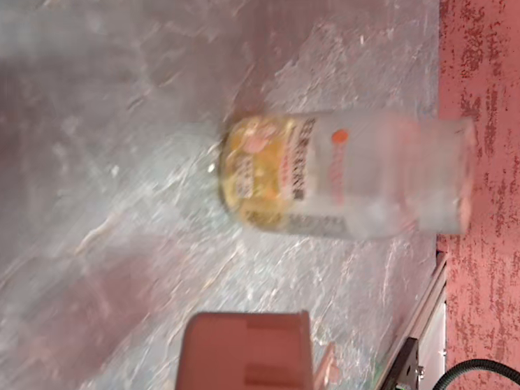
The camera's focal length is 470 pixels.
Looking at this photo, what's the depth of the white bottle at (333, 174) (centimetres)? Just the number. 17.9
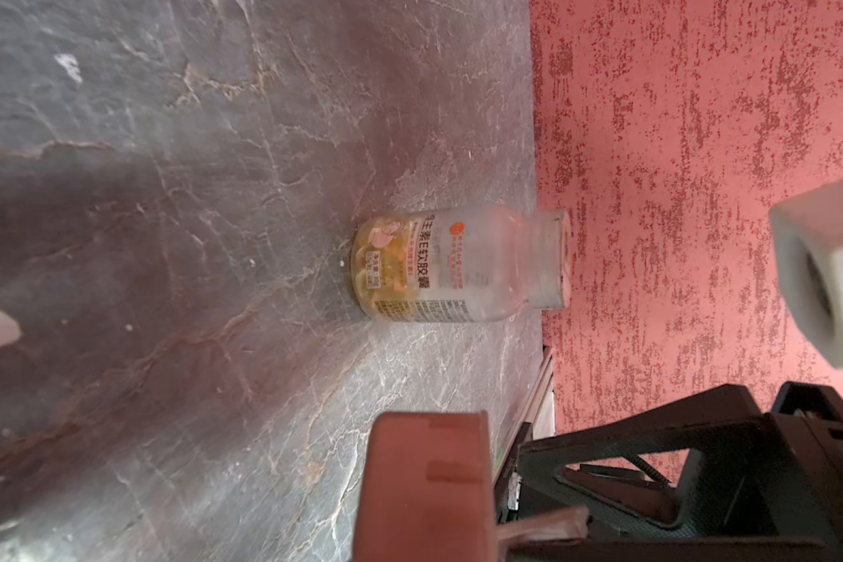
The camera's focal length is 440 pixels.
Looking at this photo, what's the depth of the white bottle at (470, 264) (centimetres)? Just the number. 18.4
